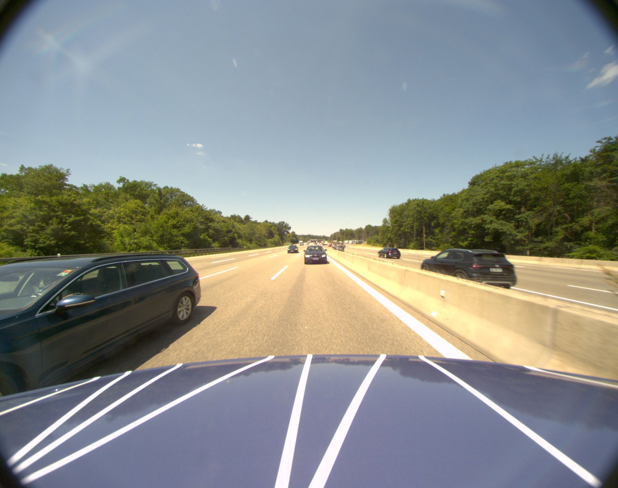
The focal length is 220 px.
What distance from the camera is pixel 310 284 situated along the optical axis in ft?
28.7

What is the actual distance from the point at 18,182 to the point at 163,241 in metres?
59.1

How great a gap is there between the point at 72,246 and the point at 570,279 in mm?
34558

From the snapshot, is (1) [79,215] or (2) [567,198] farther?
(2) [567,198]

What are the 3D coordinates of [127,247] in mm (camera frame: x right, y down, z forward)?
(-24581, 190, 29196)

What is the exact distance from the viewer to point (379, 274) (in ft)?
24.8

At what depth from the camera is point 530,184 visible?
170 ft

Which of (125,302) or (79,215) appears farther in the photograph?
(79,215)

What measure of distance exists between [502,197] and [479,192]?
5.58 metres

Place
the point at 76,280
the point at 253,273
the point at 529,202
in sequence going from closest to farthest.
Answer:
the point at 76,280, the point at 253,273, the point at 529,202

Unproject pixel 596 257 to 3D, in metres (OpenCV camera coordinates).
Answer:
(48.19, 1.86, 36.58)

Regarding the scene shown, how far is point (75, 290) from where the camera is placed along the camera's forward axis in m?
2.55

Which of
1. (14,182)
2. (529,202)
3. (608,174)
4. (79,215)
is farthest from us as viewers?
(14,182)

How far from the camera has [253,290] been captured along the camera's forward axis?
321 inches

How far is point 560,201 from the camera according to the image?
44556 mm

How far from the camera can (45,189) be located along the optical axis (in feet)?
179

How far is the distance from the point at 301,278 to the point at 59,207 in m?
27.8

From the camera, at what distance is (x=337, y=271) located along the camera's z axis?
1259 cm

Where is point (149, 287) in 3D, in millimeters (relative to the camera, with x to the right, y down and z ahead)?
(-3058, 789, 4123)

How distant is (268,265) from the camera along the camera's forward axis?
17177mm

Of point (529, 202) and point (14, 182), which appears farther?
point (14, 182)

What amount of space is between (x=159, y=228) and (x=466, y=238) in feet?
268

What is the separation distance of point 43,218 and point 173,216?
2366cm
